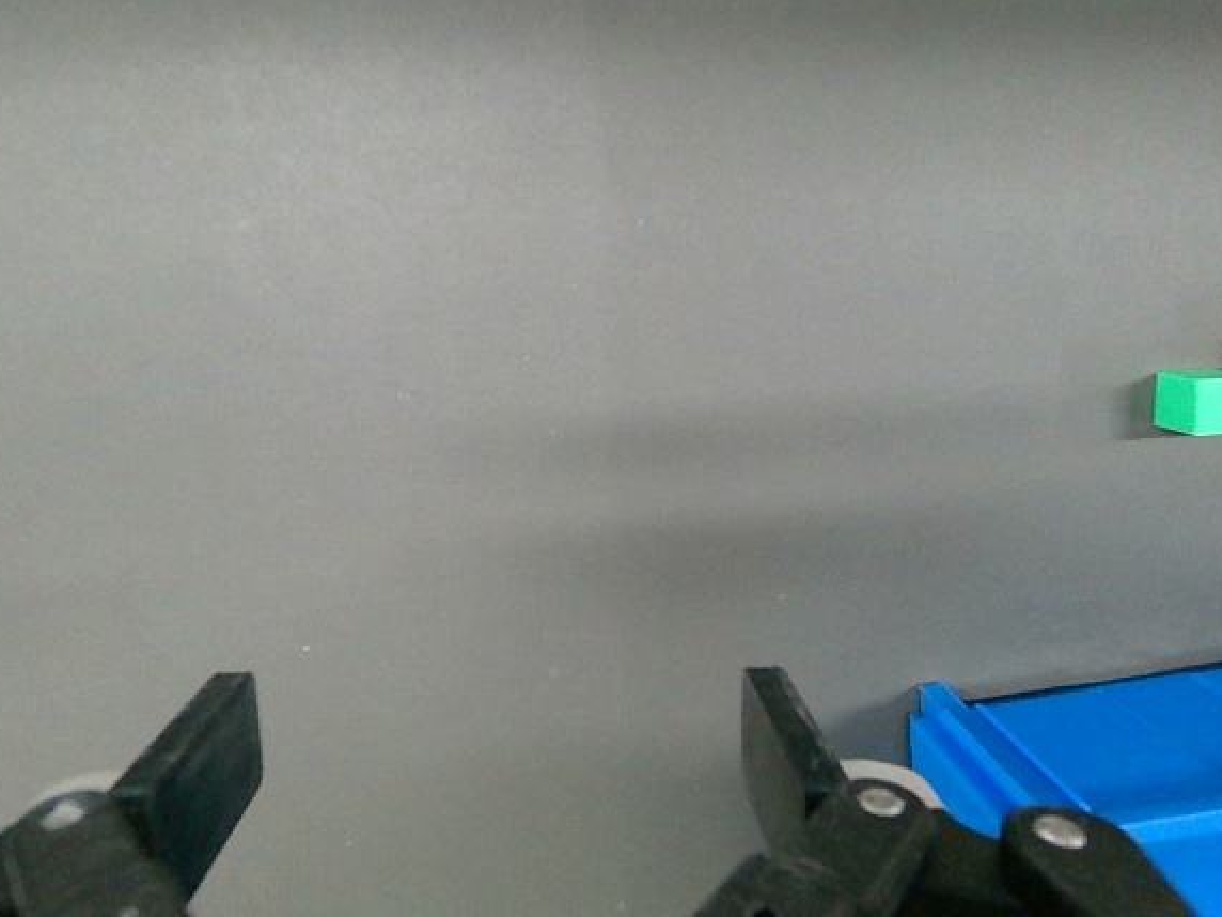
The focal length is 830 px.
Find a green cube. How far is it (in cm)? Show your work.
Position in the image: (1193, 405)
Opposite edges: (1193, 370), (1193, 434)
Size in the image = 434 - 370 = 64 px
Actual size ~ 3.9 cm
Depth = focal length * actual size / size in the image = 830 * 3.9 / 64 = 50.6 cm
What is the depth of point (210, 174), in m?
0.475
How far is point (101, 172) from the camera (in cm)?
47.2
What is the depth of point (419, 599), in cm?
53.1
